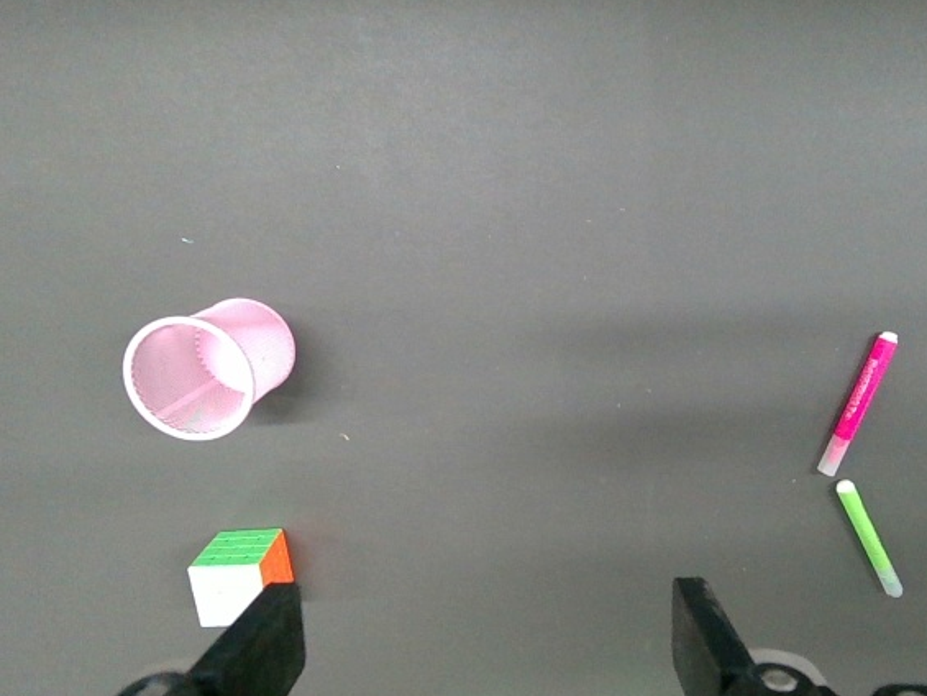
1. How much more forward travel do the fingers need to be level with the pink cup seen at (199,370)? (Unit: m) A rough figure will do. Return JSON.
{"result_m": 0.36}
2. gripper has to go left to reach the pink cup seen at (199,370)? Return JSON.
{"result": true}
